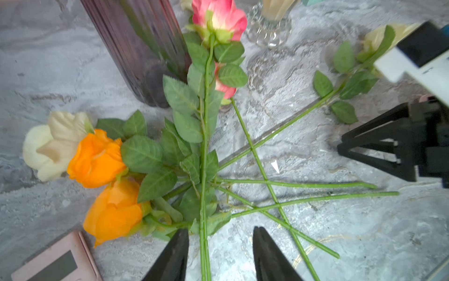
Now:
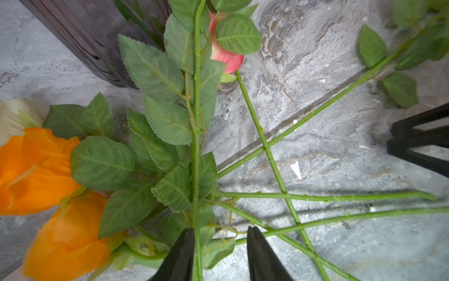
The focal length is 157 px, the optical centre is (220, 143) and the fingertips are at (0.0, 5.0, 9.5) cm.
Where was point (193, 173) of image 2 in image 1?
[202, 162]
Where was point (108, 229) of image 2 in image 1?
[143, 197]
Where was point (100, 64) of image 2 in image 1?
[139, 92]
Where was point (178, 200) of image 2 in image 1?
[194, 174]
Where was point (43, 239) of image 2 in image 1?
[100, 202]
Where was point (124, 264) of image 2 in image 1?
[148, 232]
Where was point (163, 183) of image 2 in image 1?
[187, 161]
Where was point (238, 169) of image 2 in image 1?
[233, 165]
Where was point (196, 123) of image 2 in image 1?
[205, 128]
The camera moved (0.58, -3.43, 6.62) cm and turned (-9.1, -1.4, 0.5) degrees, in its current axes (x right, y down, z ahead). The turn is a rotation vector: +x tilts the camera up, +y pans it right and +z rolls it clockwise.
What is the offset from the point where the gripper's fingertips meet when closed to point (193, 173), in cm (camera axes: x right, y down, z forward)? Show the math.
In image 1: (202, 162)
Lens distortion: small
Without the rotation = (202, 162) rotated by (9.1, 1.4, -0.5) degrees = (206, 137)
Disparity in y = 137 - 173 = -36 px
Pixels from centre = 137 - 143 = -6 px
Depth = (focal length * move down - pixels from centre * move ahead) / disparity = (157 * (-3.43) - (-6) * 6.62) / (-36) = (-538.51 - (-39.72)) / (-36) = -498.79 / (-36) = 13.9 cm
Right of the camera ≈ -2.4 cm
Down from the camera ≈ 2.4 cm
From the fingertips = (right, down, depth) - fingertips = (-2.4, 2.4, 13.9) - (0.0, 5.0, 9.5) = (-2.4, -2.6, 4.4) cm
Is that point where the fingertips would close? no
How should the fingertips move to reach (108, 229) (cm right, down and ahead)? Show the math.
In image 1: (143, 197)
Lens distortion: small
Without the rotation = (143, 197) rotated by (9.1, 1.4, -0.5) degrees = (151, 171)
Disparity in y = 171 - 229 = -58 px
Pixels from centre = 171 - 143 = 28 px
Depth = (focal length * move down - pixels from centre * move ahead) / disparity = (157 * (-3.43) - 28 * 6.62) / (-58) = (-538.51 - 185.36) / (-58) = -723.87 / (-58) = 12.5 cm
Right of the camera ≈ -8.9 cm
Down from the camera ≈ 6.4 cm
From the fingertips = (right, down, depth) - fingertips = (-8.9, 6.4, 12.5) - (0.0, 5.0, 9.5) = (-8.9, 1.4, 3.0) cm
Is that point where the fingertips would close? no
